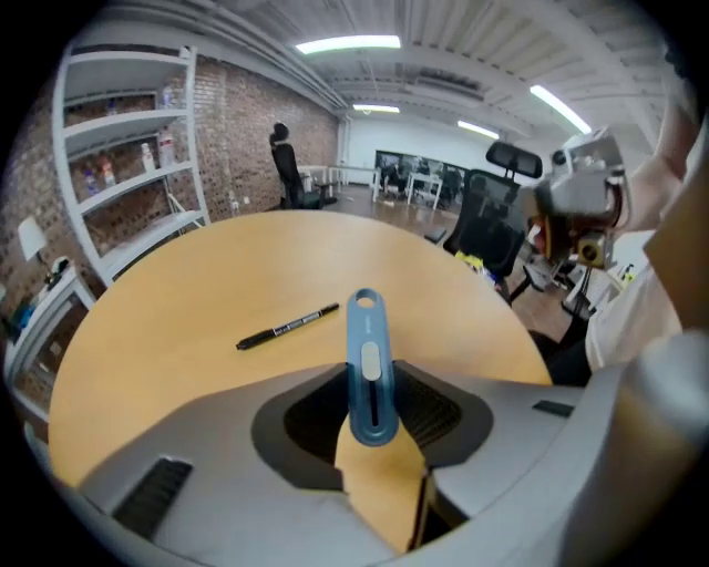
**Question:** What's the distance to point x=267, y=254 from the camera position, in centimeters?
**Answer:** 32.7

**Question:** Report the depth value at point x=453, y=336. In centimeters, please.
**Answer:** 21.2

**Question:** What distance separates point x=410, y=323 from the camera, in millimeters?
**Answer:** 225

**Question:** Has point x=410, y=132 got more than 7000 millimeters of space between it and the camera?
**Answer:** no

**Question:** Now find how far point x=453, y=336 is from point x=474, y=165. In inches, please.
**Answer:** 207.2

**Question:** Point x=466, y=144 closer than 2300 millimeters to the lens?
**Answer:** no

